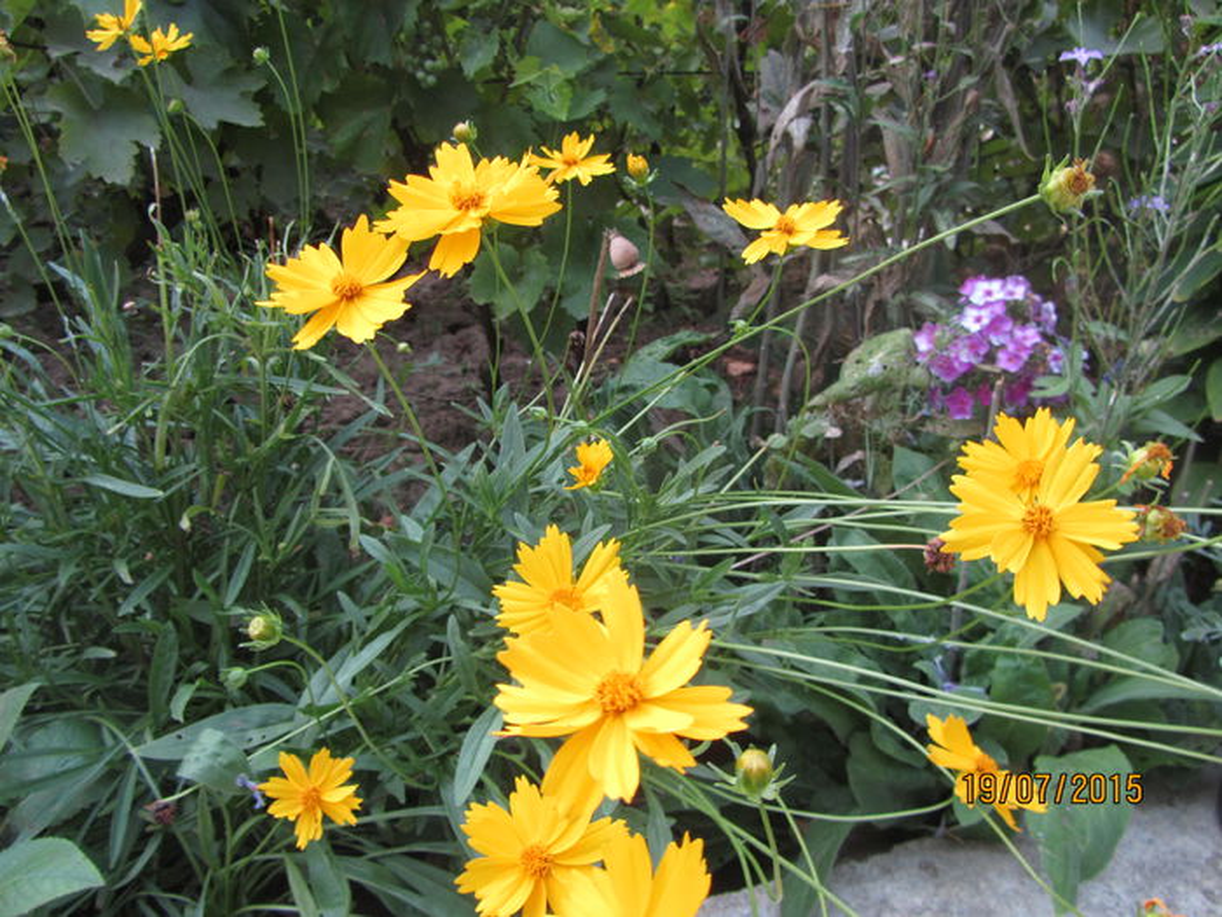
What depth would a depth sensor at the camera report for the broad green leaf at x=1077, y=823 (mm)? 446 mm.
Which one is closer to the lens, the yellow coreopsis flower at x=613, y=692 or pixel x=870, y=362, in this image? The yellow coreopsis flower at x=613, y=692.
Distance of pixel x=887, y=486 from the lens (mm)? 560 mm.
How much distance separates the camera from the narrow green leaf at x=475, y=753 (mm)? 360 mm.
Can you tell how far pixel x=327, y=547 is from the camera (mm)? 460 mm.
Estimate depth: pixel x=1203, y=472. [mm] 598 mm.
